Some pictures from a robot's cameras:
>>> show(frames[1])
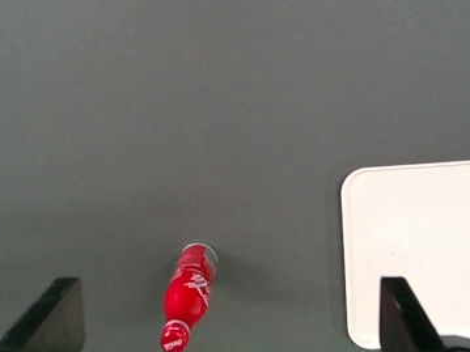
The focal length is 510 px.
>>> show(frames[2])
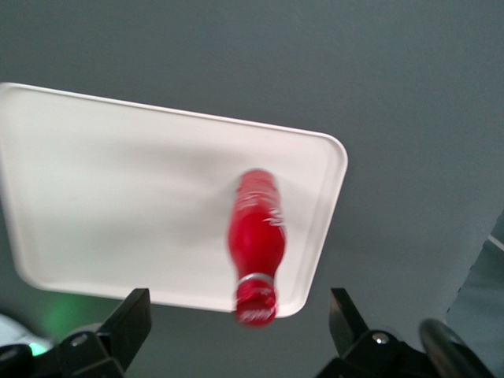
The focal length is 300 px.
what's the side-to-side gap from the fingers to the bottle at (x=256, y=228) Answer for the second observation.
Right 1.0 centimetres
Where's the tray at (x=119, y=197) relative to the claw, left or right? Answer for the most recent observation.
Left
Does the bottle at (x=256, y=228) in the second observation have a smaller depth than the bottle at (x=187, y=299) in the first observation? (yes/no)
Yes
